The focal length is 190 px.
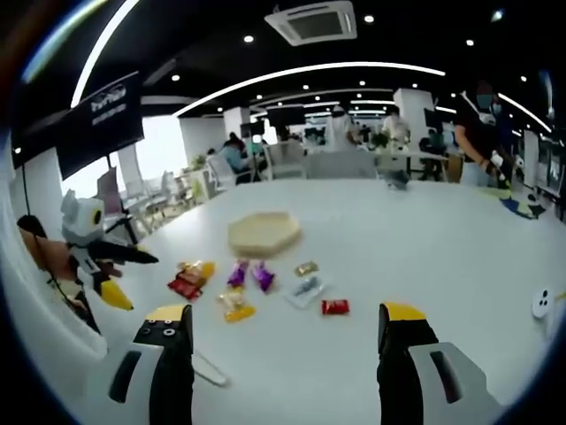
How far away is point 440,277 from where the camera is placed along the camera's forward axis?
0.849ft

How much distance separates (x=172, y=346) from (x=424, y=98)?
20.693ft

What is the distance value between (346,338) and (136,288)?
0.483 meters

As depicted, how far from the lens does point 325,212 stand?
63.6 centimetres

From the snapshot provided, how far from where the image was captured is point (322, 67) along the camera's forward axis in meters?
2.919

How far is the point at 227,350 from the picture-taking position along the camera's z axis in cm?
21.2

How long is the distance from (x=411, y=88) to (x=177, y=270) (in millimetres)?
6341

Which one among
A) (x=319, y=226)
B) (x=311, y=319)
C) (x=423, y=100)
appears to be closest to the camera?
(x=311, y=319)

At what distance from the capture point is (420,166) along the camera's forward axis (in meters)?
3.575

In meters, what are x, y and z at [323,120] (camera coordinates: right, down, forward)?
(1.139, -3.062, 5.190)

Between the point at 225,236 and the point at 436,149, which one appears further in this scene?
the point at 436,149

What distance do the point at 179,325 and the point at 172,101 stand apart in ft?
18.017

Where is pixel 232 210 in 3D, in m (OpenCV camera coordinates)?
(-0.236, -0.039, 0.788)

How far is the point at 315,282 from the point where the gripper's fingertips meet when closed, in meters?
0.198

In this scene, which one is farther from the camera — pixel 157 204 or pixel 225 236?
pixel 157 204

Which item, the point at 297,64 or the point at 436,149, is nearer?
the point at 436,149

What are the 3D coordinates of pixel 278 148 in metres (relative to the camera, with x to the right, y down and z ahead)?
(-0.106, -0.882, 2.215)

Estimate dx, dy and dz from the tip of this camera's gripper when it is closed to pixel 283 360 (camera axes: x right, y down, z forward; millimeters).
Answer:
(-16, 129, 66)

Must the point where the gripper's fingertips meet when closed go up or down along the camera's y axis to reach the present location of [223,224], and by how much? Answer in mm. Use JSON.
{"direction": "up", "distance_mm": 36}

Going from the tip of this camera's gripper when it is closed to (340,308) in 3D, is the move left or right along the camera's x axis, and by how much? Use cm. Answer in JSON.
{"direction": "right", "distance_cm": 7.0}

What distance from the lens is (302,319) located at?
0.846 ft

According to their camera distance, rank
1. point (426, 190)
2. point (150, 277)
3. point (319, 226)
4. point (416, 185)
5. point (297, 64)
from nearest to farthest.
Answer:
point (150, 277) → point (319, 226) → point (426, 190) → point (416, 185) → point (297, 64)

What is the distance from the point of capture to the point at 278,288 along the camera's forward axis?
1.085 ft

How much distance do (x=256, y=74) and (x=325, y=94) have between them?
8.603 ft

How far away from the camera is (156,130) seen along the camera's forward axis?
3.834 m

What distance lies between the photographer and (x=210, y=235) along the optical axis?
0.581 metres

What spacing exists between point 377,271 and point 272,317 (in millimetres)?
214
